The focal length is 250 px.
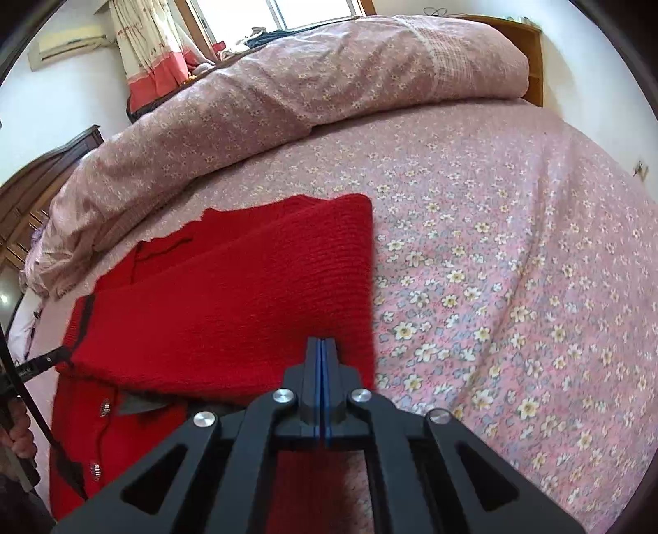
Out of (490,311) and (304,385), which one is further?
(490,311)

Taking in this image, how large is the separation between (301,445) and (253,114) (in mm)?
370

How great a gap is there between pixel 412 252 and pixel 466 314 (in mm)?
59

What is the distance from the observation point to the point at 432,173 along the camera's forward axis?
0.675ft

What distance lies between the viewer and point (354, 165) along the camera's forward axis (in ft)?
0.818

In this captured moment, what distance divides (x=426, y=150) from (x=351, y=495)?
11.92 inches

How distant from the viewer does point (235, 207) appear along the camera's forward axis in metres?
0.279

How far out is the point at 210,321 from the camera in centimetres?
14.1

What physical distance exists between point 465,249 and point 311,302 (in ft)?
0.368

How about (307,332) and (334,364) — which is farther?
(307,332)

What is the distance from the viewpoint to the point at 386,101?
29.5 cm

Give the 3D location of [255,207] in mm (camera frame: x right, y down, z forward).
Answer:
(-63, -75, 243)

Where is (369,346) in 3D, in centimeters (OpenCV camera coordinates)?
(2.5, 3.2, 12.0)

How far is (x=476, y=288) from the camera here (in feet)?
0.430

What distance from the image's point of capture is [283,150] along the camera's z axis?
333 millimetres

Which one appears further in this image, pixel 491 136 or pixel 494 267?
pixel 491 136

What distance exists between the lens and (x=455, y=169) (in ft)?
0.657

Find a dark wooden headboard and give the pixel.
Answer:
[45,173]
